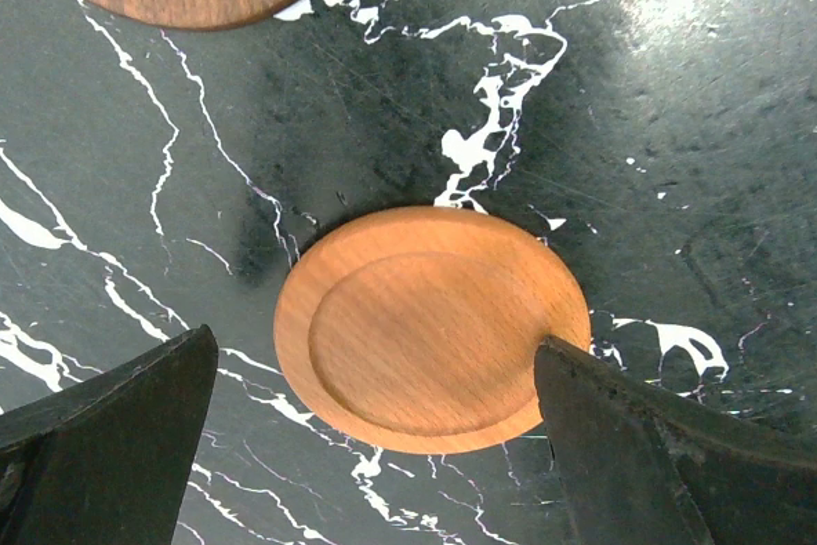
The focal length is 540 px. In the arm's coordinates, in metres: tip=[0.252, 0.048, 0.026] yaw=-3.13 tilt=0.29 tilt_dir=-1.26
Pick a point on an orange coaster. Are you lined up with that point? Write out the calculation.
Orange coaster: pixel (414, 315)
Going straight down, the gripper lands at: (372, 345)
Gap right in the image ≈ 0.011 m
Gap up in the image ≈ 0.013 m
Image right, in the arm's axes = (cos(yaw), sin(yaw)) = (cos(-3.13), sin(-3.13)) = (-1.000, -0.012)
Image up, in the arm's axes = (-sin(yaw), cos(yaw)) = (0.012, -1.000)
Move = gap right * image right + gap up * image up = 0.011 * (-1.000, -0.012) + 0.013 * (0.012, -1.000) = (-0.011, -0.013) m
Target = tip + move = (0.252, 0.048) + (-0.011, -0.013) = (0.241, 0.035) m
Distance to move = sqrt((-0.011)^2 + (-0.013)^2) = 0.017 m
Lined up (within 0.02 m)? 0.017 < 0.02, so yes
